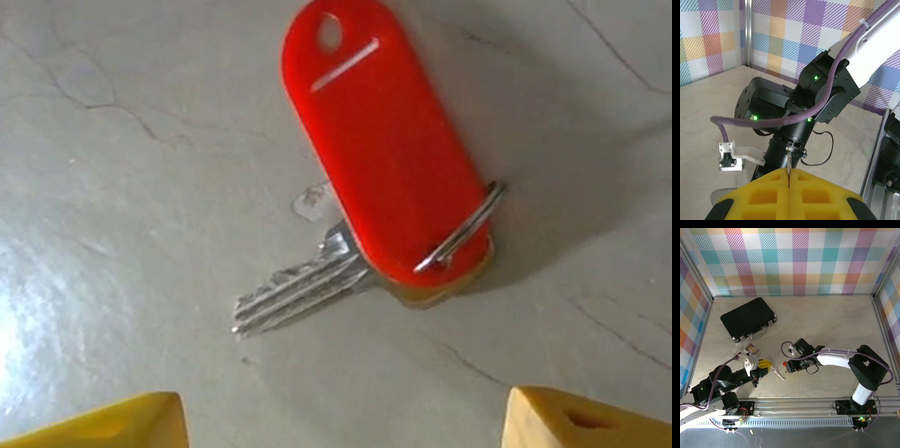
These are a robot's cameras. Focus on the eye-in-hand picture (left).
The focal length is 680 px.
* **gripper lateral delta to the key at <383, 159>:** right: 0.6 cm
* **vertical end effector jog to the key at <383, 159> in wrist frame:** up: 2.9 cm
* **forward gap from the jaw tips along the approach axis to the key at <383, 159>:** 2.6 cm
